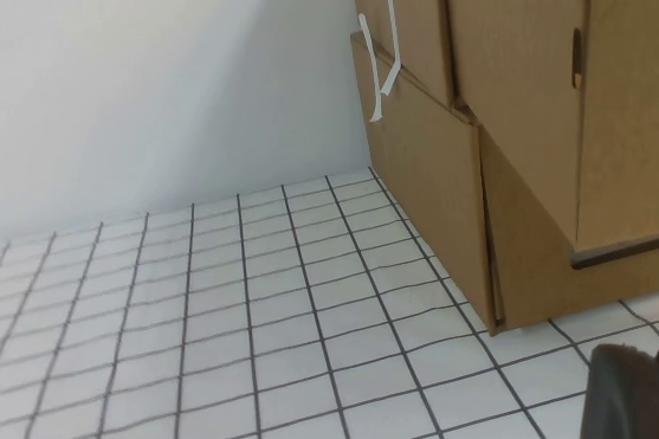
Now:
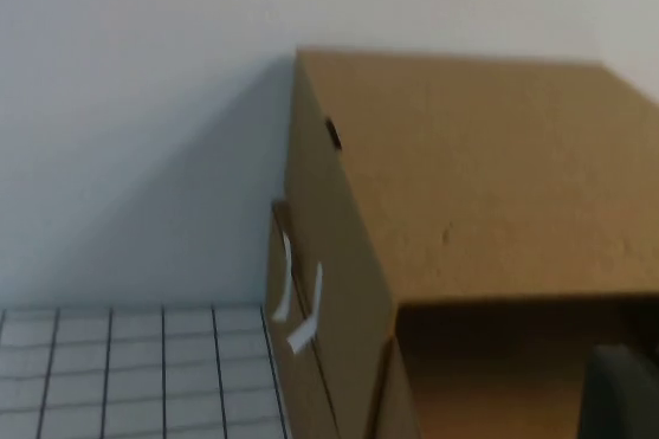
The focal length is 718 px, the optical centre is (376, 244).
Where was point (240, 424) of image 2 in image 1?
[365, 230]
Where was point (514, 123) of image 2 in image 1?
out of view
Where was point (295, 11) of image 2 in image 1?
out of view
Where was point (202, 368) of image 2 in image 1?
[324, 208]
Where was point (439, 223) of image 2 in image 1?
out of view
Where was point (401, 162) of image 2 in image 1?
out of view
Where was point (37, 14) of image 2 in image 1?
out of view
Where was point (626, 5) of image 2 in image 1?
out of view
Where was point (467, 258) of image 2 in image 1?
out of view
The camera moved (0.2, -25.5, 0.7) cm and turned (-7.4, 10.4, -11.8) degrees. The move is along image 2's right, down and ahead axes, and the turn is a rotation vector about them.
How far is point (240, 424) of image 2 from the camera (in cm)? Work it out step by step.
In image 1: (365, 230)
Lens distortion: small
Corrected for the turn = (365, 230) rotated by (7.4, -10.4, 11.8) degrees = (246, 120)
Shift in y = 120 - 424 = -304 px
Pixels from centre = 120 - 244 = -124 px
Depth = (focal length · move down - pixels from centre · move ahead) / shift = (718 · (-25.5) - (-124) · 0.7) / (-304) = (-18309 - (-86.8)) / (-304) = -18222.2 / (-304) = 59.9 cm
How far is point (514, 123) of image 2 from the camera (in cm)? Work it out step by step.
In image 1: out of view, so can't triangulate
Depth by eye ≈ 52.6 cm
